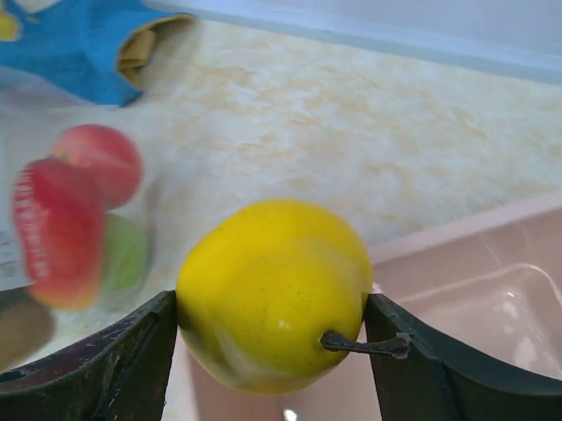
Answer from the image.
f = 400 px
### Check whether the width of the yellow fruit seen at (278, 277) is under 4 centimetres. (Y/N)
N.

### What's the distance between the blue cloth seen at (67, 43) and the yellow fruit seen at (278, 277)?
Approx. 51.0 centimetres.

